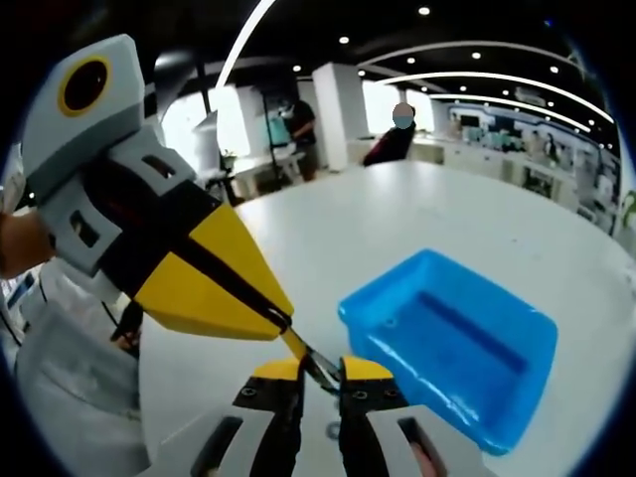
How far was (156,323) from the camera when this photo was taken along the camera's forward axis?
24.0 centimetres

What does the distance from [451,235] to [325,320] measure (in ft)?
0.904

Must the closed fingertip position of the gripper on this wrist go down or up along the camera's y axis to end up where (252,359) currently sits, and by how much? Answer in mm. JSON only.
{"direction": "down", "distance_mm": 48}

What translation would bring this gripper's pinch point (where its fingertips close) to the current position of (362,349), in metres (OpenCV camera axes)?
(0.030, 0.019, 0.034)

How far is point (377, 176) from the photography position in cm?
72.2

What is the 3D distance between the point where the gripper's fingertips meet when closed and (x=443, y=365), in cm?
11.5

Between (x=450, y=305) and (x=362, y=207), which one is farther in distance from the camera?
(x=362, y=207)

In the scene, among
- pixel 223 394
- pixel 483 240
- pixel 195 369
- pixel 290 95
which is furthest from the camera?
pixel 290 95

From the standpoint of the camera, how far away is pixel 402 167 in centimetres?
83.4

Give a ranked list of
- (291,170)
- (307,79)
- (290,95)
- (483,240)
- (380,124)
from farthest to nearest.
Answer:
(380,124), (307,79), (291,170), (290,95), (483,240)

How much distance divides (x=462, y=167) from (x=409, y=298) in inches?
102.46

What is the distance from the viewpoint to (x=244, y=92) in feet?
9.369

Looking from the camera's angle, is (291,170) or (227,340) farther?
(291,170)

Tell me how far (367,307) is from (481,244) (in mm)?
268

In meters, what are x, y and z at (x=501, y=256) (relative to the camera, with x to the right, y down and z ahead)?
(0.294, 0.008, 0.250)

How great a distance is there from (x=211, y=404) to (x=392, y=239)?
1.137ft

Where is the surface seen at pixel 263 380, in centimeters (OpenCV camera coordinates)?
(-2.5, 5.5, 7.6)

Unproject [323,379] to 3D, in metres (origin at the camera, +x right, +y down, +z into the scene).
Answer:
(0.001, 0.064, 0.093)

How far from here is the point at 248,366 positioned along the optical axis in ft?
0.593

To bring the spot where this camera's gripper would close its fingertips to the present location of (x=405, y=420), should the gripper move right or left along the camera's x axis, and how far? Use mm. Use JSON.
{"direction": "right", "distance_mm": 23}

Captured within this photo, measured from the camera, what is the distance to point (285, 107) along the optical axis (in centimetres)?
152.9

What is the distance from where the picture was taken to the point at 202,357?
0.625 ft

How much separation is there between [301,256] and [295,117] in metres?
2.116

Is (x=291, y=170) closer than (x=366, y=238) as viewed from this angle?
No

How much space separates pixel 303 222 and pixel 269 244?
102 millimetres

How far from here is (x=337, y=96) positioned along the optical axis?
9.882 feet

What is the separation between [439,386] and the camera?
131 millimetres
